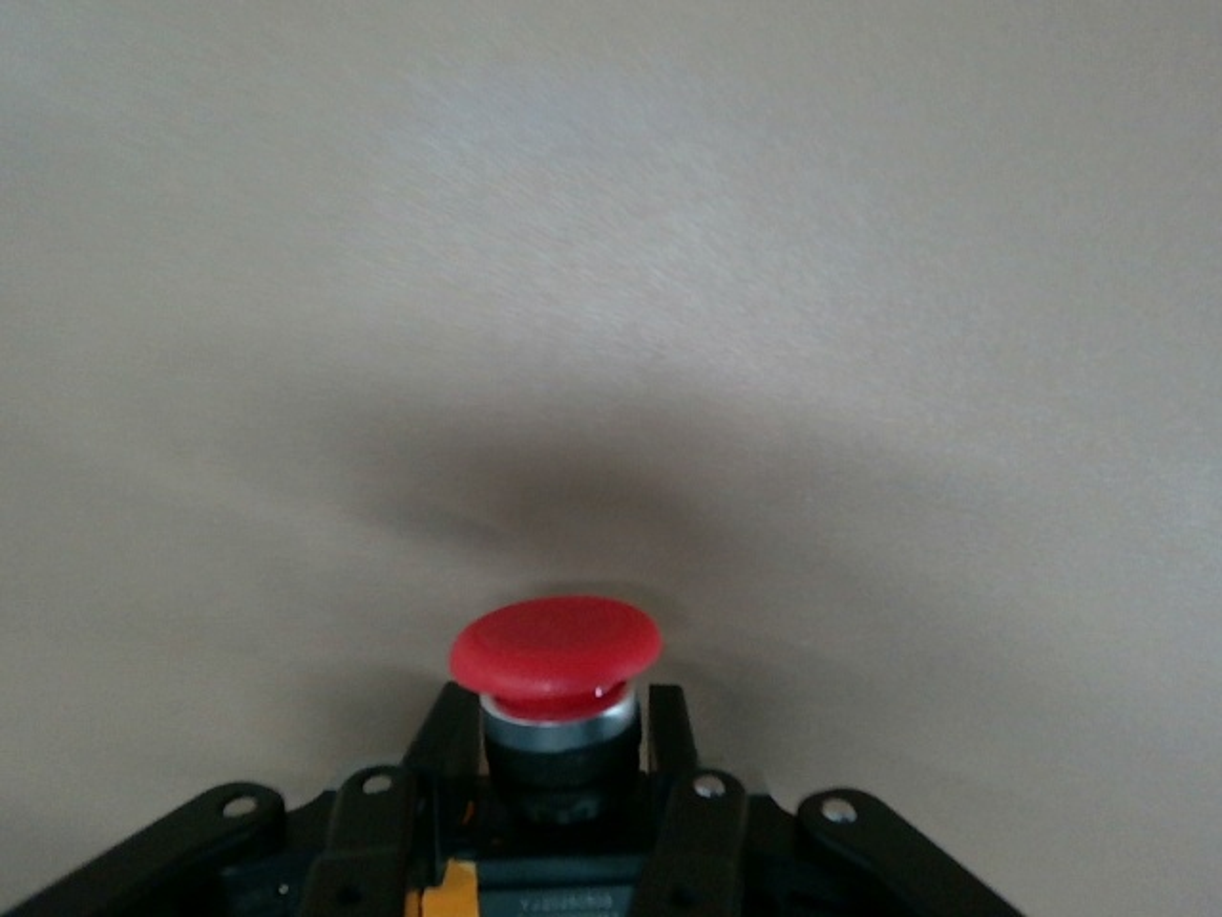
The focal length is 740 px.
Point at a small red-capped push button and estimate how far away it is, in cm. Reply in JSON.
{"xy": [558, 658], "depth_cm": 13.2}
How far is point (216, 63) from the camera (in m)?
0.164
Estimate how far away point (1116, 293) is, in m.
0.164
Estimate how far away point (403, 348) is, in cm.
17.1
